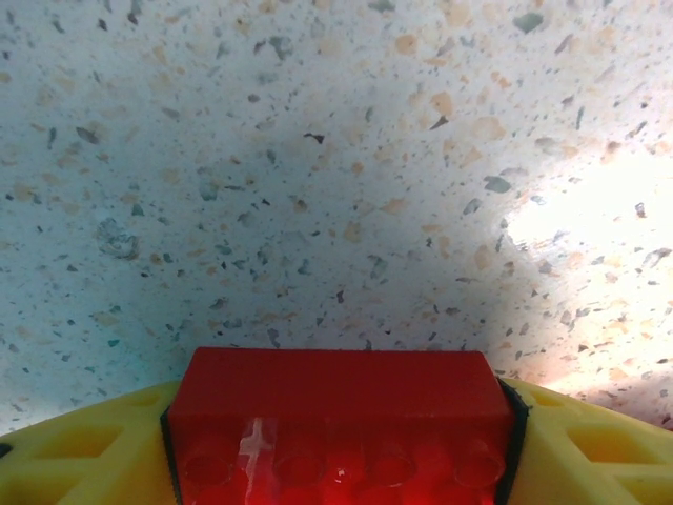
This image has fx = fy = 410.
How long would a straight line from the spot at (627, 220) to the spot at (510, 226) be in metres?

0.023

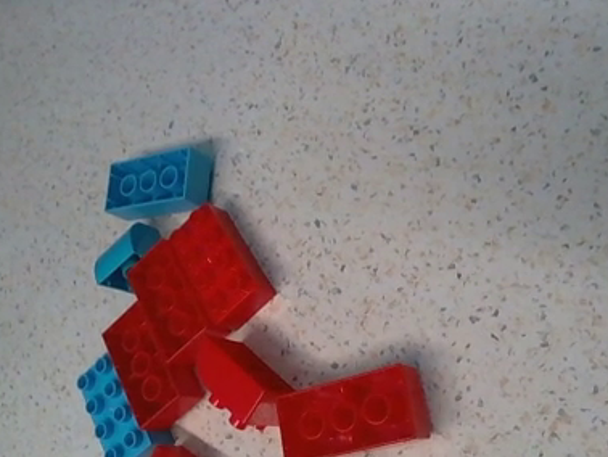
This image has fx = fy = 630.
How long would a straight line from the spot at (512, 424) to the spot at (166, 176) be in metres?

0.230

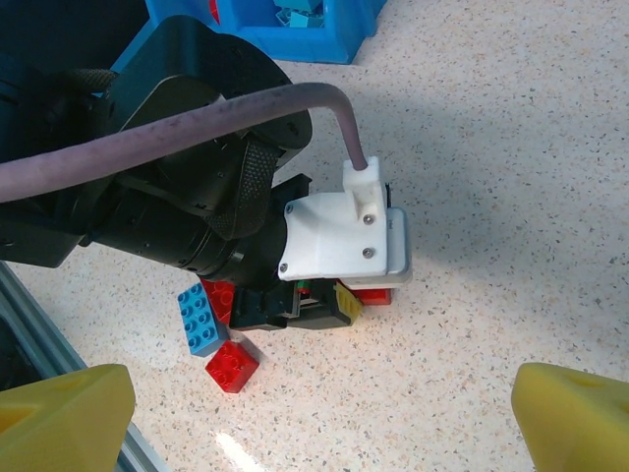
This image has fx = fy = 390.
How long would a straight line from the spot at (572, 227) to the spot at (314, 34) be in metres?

0.300

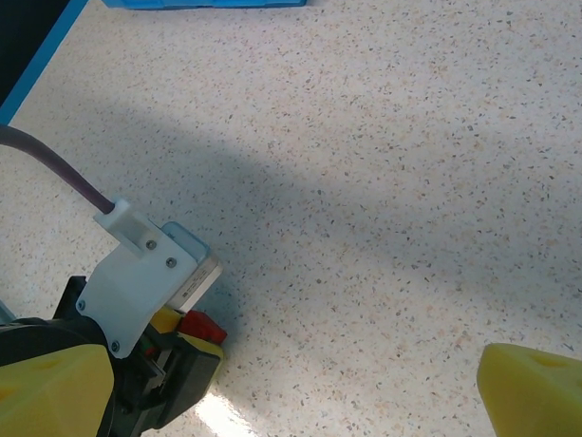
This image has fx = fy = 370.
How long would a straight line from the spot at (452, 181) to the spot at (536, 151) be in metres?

0.057

